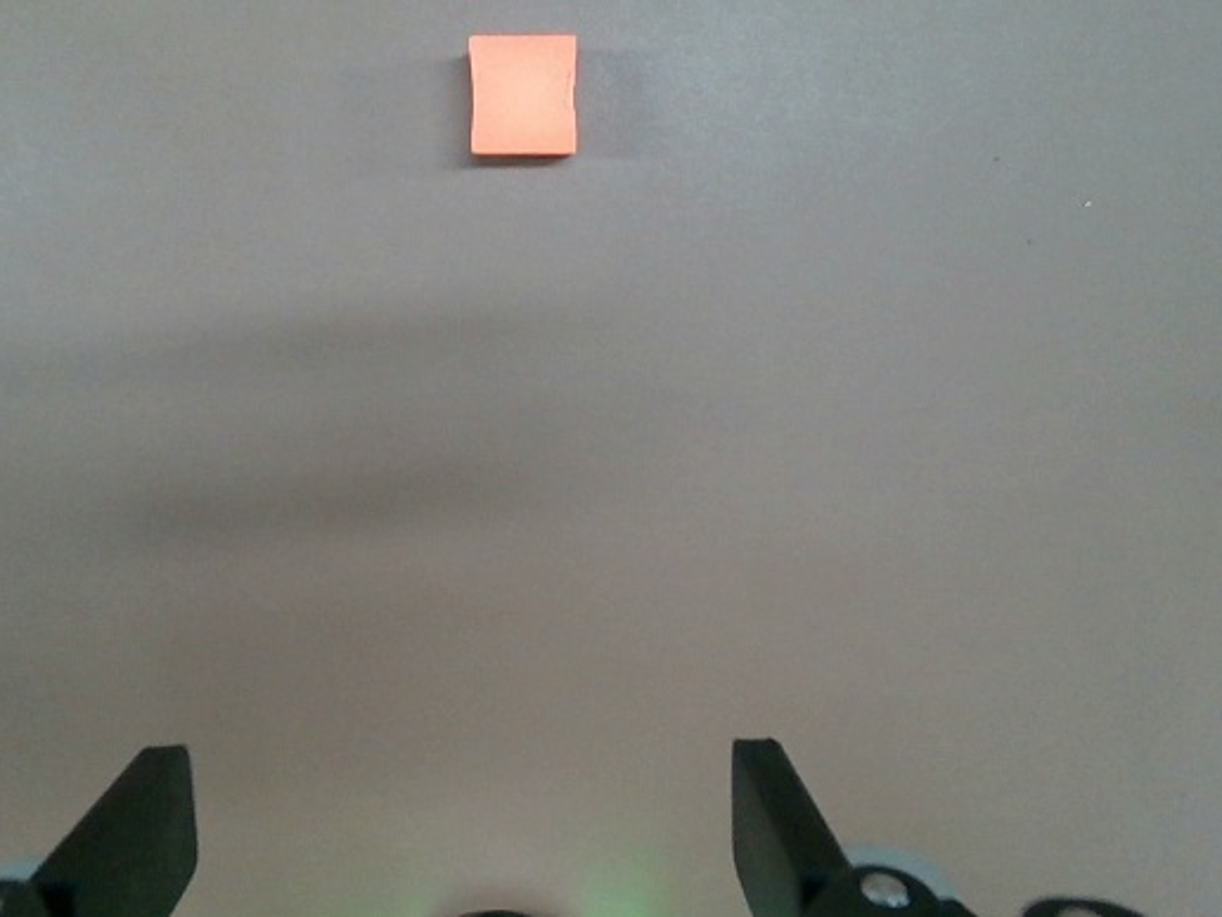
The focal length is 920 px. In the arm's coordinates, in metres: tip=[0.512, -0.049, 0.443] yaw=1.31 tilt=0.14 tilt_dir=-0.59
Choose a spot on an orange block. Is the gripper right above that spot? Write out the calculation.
Orange block: at (522, 72)
Spot straight below the gripper: (530, 345)
Gap right in the picture ≈ -0.002 m
Gap up in the picture ≈ 0.164 m
Picture right, in the arm's axes = (cos(yaw), sin(yaw)) = (cos(1.31), sin(1.31)) = (0.258, 0.966)
Picture up, in the arm's axes = (-sin(yaw), cos(yaw)) = (-0.966, 0.258)
Move = gap right × picture right + gap up × picture up = -0.002 × (0.258, 0.966) + 0.164 × (-0.966, 0.258) = (-0.159, 0.040) m
Target = tip + move = (0.512, -0.049) + (-0.159, 0.040) = (0.353, -0.009) m
Distance to move = √((-0.159)² + 0.040²) = 0.164 m
Lined up (within 0.02 m)? 0.164 ≥ 0.02, so no
